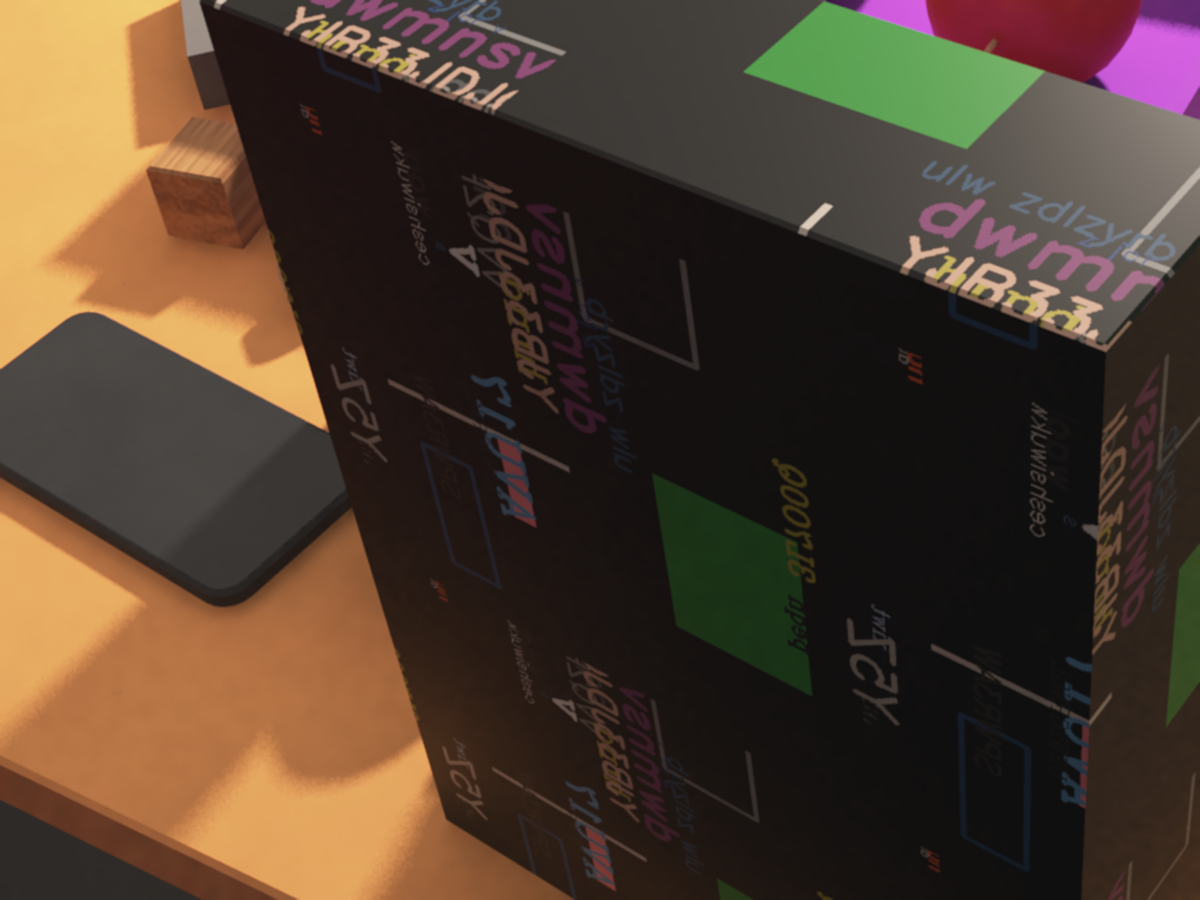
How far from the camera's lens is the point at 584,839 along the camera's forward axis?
1.907 ft

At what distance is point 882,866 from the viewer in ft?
1.585

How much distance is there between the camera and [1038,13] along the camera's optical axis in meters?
0.792

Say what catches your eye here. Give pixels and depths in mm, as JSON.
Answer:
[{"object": "phone", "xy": [165, 458], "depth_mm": 755}]

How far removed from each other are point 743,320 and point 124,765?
1.151ft

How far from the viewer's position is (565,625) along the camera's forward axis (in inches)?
20.07

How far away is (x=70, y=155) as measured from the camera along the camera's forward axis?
2.985ft

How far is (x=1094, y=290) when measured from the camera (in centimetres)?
34.3

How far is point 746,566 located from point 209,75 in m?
0.539

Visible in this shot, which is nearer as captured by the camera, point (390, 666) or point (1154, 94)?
point (390, 666)

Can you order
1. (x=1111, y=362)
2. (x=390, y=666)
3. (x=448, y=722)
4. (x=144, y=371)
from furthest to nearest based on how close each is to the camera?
(x=144, y=371)
(x=390, y=666)
(x=448, y=722)
(x=1111, y=362)

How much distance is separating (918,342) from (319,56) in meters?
0.139

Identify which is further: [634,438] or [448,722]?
[448,722]

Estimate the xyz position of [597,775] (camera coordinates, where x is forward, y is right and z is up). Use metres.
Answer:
(0.550, -0.001, -0.083)

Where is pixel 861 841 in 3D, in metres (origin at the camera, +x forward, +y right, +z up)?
(0.482, 0.058, -0.087)

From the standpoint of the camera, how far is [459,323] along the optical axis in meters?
0.455

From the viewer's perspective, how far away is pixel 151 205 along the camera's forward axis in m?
0.877

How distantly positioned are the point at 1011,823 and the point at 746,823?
0.091 meters
